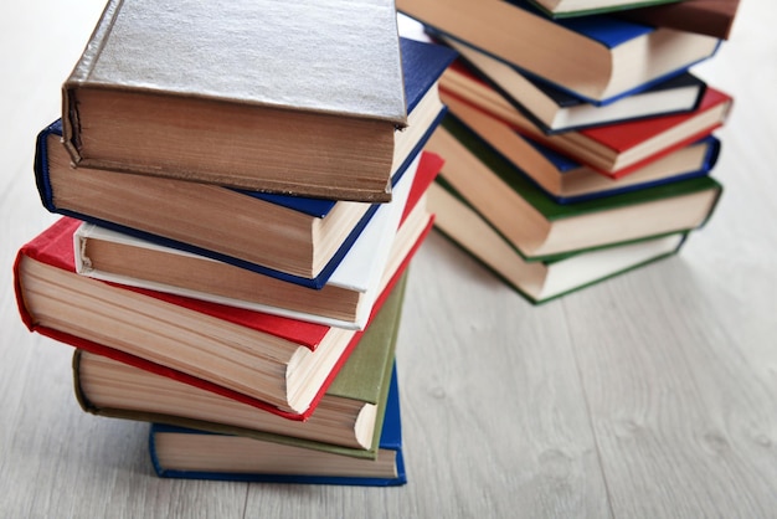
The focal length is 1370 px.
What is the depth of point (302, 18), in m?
0.589
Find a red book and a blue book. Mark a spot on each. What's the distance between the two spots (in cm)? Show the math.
Red book: at (181, 329), depth ~ 60.1 cm
Blue book: at (236, 211), depth ~ 56.7 cm
Offset in the image plane ~ 5.8 cm
Depth offset = 60.1 - 56.7 = 3.4 cm
Distance = sqrt(offset in the image plane**2 + depth offset**2) = sqrt(5.8**2 + 3.4**2) = 6.7 cm
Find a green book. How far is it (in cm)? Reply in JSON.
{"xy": [232, 416], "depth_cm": 63.5}
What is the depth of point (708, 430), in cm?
71.9
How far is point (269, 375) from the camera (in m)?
0.593
